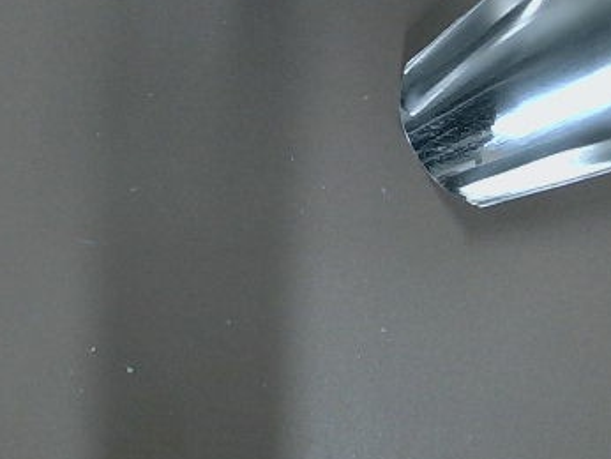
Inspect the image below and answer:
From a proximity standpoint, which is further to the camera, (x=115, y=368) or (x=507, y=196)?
(x=115, y=368)

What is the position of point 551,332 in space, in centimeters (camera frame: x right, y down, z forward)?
(10.8, 4.5, 36.2)

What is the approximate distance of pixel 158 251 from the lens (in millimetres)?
375

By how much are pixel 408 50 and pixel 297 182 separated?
0.077 meters

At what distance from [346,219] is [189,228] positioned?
0.071 m

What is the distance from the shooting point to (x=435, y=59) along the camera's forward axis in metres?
0.339

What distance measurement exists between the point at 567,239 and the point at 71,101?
231 mm

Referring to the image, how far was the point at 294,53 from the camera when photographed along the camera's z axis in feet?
1.185

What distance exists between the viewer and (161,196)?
1.222 ft

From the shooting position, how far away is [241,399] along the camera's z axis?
1.239 ft

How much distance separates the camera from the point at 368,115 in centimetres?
36.1

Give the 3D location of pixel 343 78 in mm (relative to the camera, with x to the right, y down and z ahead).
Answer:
(17, -67, 360)

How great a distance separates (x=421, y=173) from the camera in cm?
36.1

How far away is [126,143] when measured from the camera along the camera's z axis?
372 mm

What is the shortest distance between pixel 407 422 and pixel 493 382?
42 mm

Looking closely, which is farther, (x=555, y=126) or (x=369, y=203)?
(x=369, y=203)

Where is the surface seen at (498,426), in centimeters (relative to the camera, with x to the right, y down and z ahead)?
(8.6, 8.7, 36.8)

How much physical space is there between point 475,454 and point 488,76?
167mm

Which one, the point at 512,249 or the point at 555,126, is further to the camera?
the point at 512,249

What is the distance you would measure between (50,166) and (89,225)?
0.032m

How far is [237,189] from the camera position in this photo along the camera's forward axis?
36.9 centimetres
